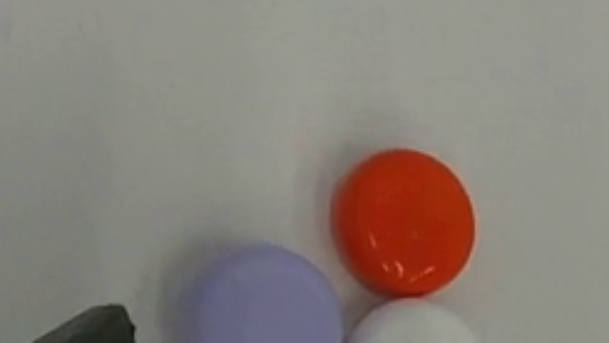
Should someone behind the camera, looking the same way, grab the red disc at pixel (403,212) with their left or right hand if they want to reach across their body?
Left.

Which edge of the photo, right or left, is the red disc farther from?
Left.

